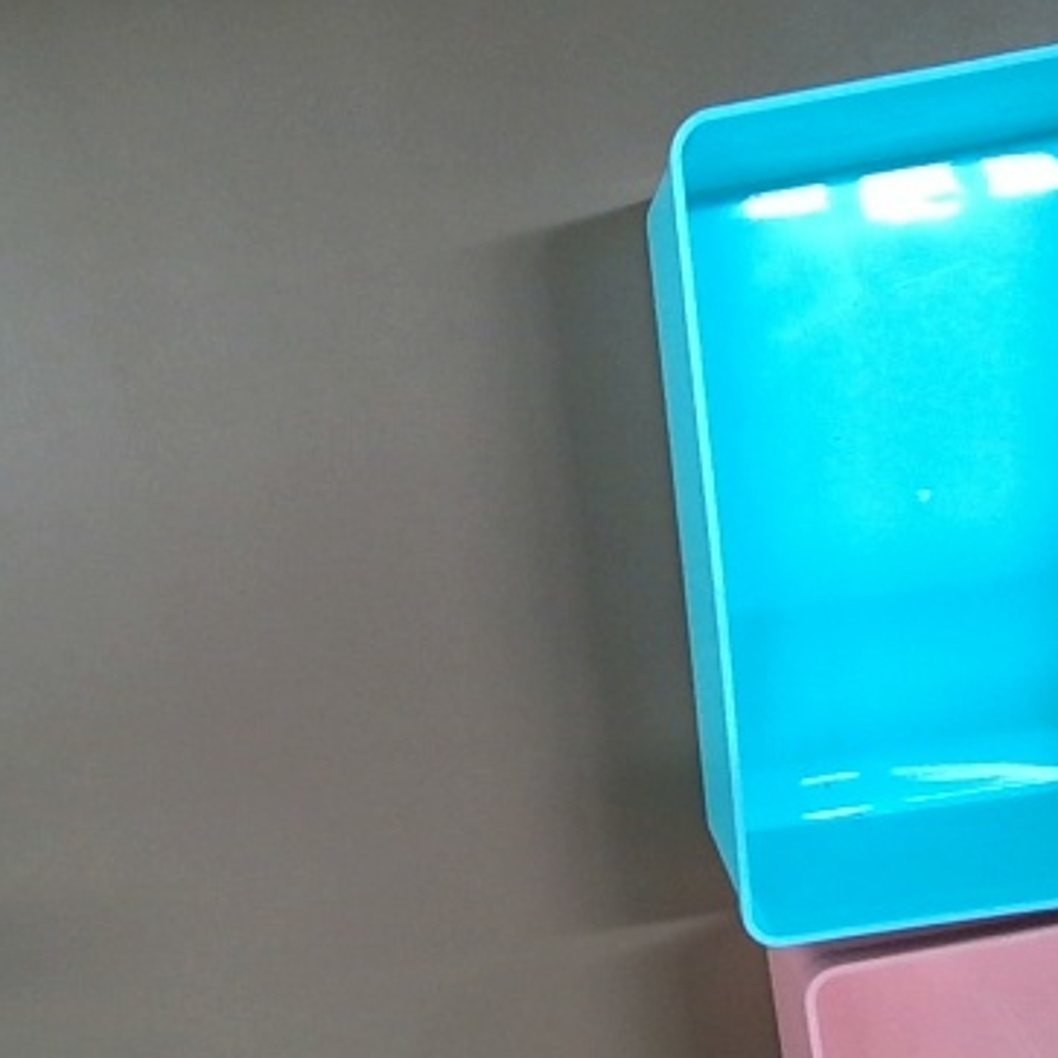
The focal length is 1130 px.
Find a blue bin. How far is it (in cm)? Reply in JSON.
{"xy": [983, 304], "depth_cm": 49.5}
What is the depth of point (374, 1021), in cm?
58.6
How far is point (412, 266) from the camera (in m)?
0.498
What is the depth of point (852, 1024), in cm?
57.4
